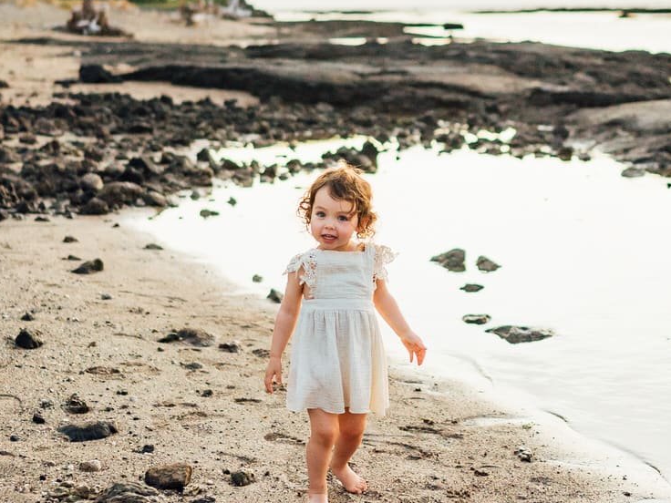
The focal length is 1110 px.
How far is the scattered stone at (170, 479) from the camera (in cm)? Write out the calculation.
Edges: (144, 472), (190, 479)
Physical size ≈ 18.3 cm
Apparent size = √((190 − 144)² + (479 − 472)²) = 47 px
Distance = focal length × physical size / apparent size = 1110 × 18.3 / 47 = 432.2 cm
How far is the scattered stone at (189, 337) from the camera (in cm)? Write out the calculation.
Edges: (159, 337), (213, 343)
Physical size ≈ 31.7 cm
Apparent size = √((213 − 159)² + (343 − 337)²) = 54 px
Distance = focal length × physical size / apparent size = 1110 × 31.7 / 54 = 651.6 cm
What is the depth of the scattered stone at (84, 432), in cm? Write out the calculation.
Edges: (58, 432), (116, 426)
Physical size ≈ 25.5 cm
Apparent size = √((116 − 58)² + (432 − 426)²) = 58 px
Distance = focal length × physical size / apparent size = 1110 × 25.5 / 58 = 488.0 cm
